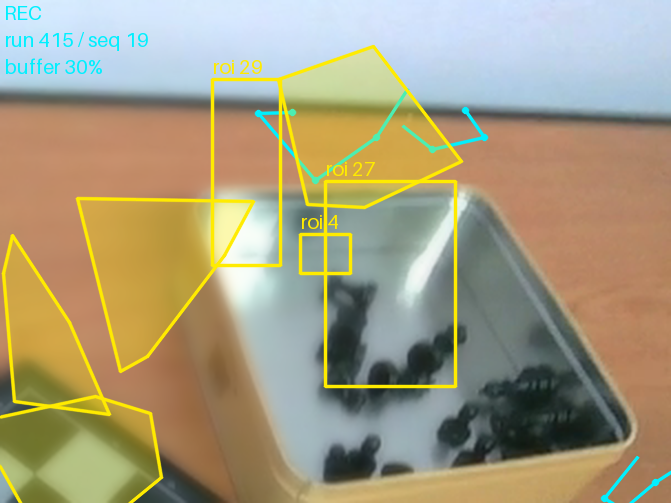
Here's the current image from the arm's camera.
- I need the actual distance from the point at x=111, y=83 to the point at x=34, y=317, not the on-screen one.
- Estimated: 24 cm.
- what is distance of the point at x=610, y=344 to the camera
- I'd say 55 cm.
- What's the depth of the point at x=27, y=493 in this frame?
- Looks like 34 cm.
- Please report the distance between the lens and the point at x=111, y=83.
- Depth: 61 cm.
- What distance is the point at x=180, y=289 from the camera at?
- Roughly 46 cm from the viewpoint.
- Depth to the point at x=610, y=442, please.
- Somewhere near 43 cm.
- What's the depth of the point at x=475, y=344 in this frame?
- The point at x=475, y=344 sits about 51 cm away.
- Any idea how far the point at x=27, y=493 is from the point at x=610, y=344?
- Looks like 36 cm.
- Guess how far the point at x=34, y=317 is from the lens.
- Approximately 43 cm.
